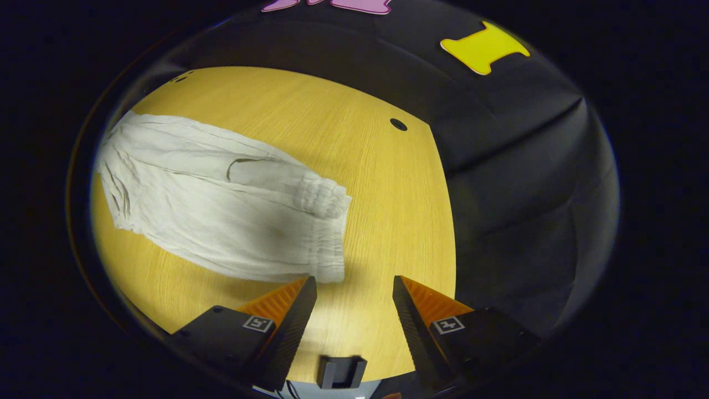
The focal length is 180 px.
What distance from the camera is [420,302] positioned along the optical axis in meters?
0.089

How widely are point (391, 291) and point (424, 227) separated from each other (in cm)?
12.6

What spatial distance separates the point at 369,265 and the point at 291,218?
0.355ft

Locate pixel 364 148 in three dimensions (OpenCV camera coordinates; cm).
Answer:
(1.5, -11.1, 29.7)

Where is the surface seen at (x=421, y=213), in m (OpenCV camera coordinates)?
(0.108, 0.018, 0.275)

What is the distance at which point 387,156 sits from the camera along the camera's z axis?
1.025ft

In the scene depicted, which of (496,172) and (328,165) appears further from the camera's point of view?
(496,172)

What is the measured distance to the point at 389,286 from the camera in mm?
192

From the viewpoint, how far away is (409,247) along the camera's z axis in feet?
0.754

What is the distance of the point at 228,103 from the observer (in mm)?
227

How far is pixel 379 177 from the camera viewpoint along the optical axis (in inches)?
10.83

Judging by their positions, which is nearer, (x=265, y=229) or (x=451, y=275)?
(x=265, y=229)

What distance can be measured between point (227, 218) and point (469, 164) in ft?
2.396

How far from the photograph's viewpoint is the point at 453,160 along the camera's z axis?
60.0 centimetres

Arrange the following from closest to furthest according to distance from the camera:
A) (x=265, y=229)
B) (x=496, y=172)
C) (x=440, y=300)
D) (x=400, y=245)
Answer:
(x=440, y=300), (x=265, y=229), (x=400, y=245), (x=496, y=172)

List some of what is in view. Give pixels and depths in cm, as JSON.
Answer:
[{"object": "trousers", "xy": [221, 205], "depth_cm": 15.5}]

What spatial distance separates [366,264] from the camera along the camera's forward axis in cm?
19.5

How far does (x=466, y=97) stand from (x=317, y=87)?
1.353ft
